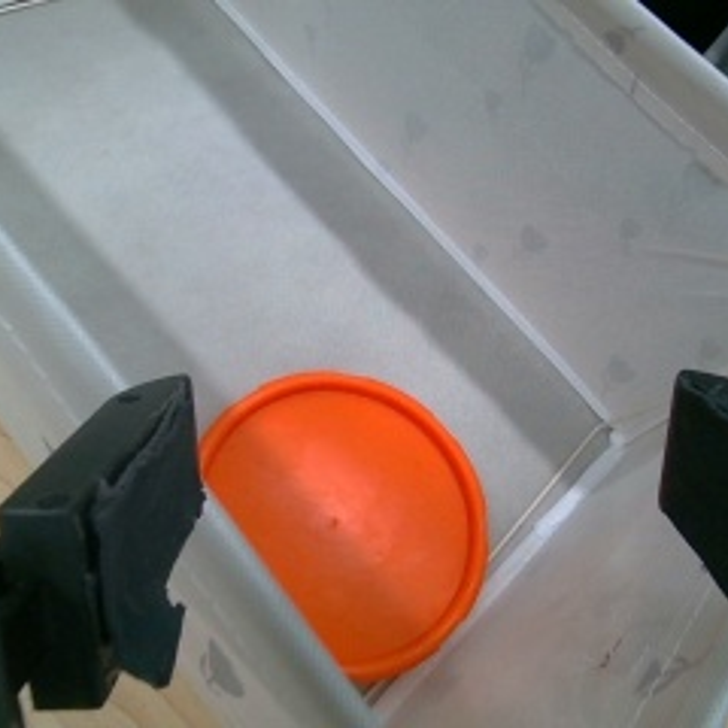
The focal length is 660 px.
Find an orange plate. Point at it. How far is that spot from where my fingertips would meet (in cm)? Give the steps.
Where the fingertips would meet: pixel (430, 402), depth ≈ 11.2 cm
Orange plate: pixel (341, 477), depth ≈ 33.4 cm
Ahead = object depth - fingertip depth = 33.4 - 11.2 = 22.2 cm
Right of the fingertips ≈ -2.7 cm
Down from the fingertips ≈ 5.1 cm
Straight-line distance = √(ahead² + right² + down²) = √(22.2² + (-2.7)² + 5.1²) = 22.9 cm
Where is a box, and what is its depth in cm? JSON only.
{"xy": [462, 201], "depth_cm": 40.8}
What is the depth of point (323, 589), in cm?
30.7
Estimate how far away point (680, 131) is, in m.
0.296
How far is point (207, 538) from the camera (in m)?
0.116
